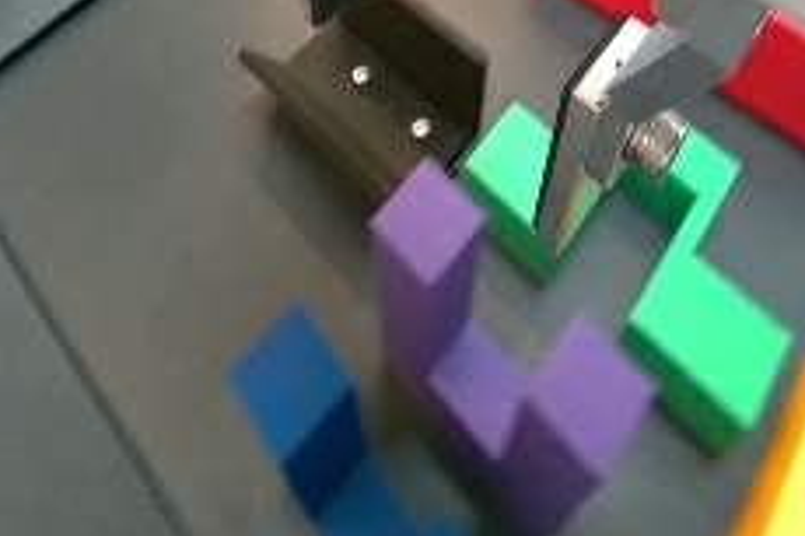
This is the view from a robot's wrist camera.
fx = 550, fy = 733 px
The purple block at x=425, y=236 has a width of 37 millimetres.
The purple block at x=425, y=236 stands 100 millimetres high.
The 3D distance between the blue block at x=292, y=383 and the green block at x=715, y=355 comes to 195 millimetres.
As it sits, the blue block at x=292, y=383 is 101 millimetres tall.
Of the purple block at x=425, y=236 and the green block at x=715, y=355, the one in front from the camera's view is the purple block.
